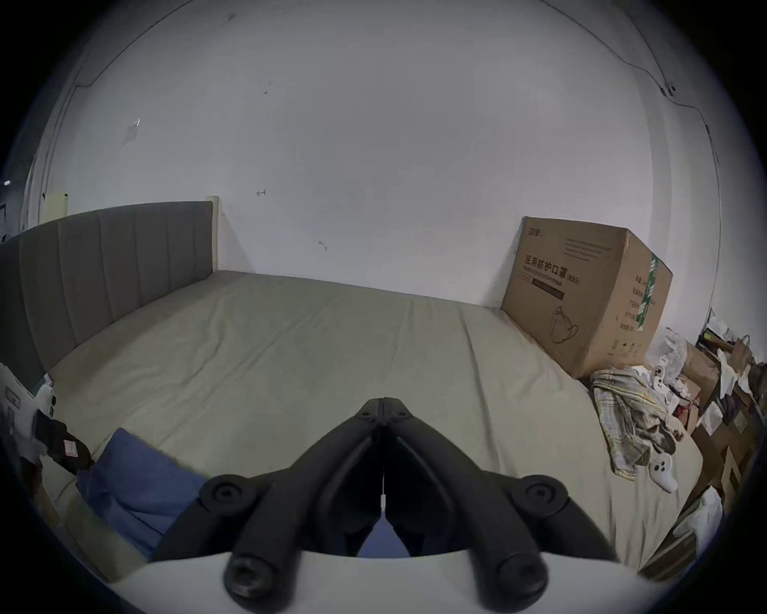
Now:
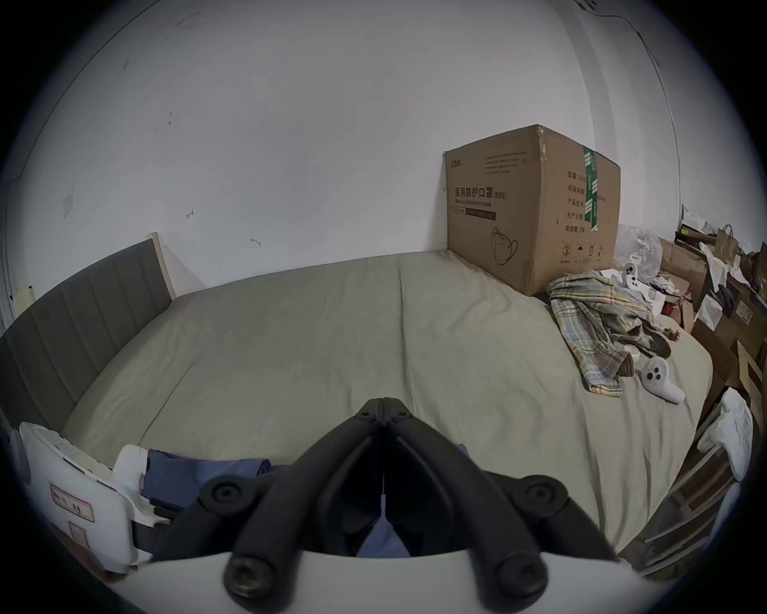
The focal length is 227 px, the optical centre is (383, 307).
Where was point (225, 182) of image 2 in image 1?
[309, 173]
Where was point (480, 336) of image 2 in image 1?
[541, 410]
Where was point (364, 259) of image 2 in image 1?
[425, 297]
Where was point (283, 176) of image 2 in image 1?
[372, 190]
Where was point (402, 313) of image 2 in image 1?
[475, 371]
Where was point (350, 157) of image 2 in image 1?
[441, 194]
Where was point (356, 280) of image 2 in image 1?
[423, 320]
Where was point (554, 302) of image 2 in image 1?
[596, 391]
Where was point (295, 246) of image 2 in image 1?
[361, 263]
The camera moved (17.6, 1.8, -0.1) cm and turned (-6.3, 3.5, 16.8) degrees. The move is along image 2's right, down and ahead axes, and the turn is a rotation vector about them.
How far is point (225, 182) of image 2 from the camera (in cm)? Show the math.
Match in image 1: (309, 173)
Lens distortion: too large to triangulate
Depth by eye ≈ 75.8 cm
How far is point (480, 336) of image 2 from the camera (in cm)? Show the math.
Match in image 1: (541, 410)
Lens distortion: too large to triangulate
Depth by eye ≈ 43.4 cm
